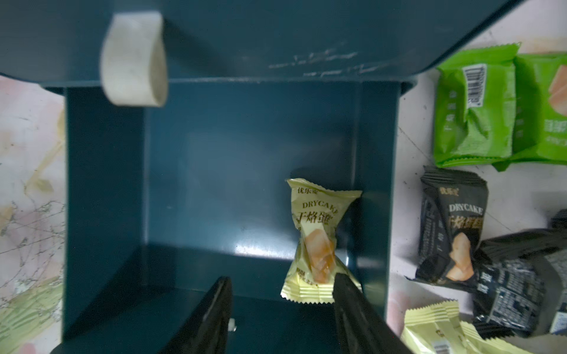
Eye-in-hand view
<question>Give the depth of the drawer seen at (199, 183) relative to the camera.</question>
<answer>Roughly 0.171 meters.</answer>
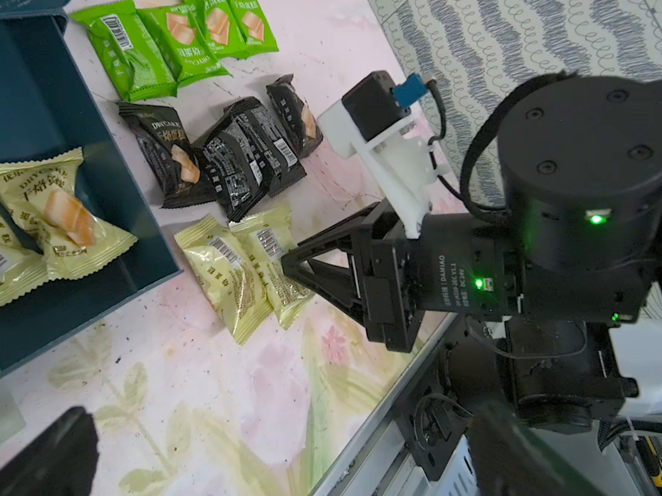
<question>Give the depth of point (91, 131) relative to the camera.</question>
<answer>Roughly 0.209 meters.</answer>
